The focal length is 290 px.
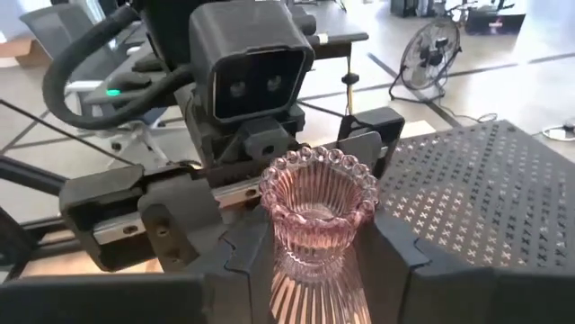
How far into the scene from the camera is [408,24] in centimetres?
385.2

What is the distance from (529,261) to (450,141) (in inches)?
6.58

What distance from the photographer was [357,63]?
10.130 feet

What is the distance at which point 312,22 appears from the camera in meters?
0.14

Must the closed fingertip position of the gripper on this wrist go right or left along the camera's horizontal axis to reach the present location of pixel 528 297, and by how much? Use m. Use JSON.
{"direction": "right", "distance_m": 0.021}

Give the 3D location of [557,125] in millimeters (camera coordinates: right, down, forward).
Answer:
(1836, -255, 1939)

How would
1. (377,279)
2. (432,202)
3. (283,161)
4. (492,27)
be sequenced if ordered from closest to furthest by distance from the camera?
(377,279) < (283,161) < (432,202) < (492,27)

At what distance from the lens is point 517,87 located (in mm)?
2390

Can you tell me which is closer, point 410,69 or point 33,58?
point 410,69

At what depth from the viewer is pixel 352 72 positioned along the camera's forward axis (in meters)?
1.03

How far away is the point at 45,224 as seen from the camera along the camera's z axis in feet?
1.58

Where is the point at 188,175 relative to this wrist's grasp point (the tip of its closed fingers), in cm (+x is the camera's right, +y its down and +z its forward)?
(-5.5, -1.3, 2.6)

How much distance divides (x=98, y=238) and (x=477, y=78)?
3172 mm

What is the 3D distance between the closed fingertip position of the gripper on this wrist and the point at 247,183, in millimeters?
56

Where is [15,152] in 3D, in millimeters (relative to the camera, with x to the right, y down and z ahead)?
(-2306, -94, 2474)

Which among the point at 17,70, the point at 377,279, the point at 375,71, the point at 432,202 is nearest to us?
the point at 377,279

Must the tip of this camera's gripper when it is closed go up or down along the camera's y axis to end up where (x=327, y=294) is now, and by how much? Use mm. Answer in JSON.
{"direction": "down", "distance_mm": 31}

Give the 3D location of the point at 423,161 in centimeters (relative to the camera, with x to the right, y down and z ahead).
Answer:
(16.1, -0.2, 33.5)

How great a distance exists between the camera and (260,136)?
150 mm

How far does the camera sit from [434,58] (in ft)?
7.50

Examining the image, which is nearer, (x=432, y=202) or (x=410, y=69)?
(x=432, y=202)

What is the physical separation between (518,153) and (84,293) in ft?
1.36

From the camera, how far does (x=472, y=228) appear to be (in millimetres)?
259

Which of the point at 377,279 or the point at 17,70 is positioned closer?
the point at 377,279

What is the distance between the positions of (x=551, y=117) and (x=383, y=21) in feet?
9.05

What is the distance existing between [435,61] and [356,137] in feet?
8.50

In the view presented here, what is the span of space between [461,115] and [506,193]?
87.71 inches
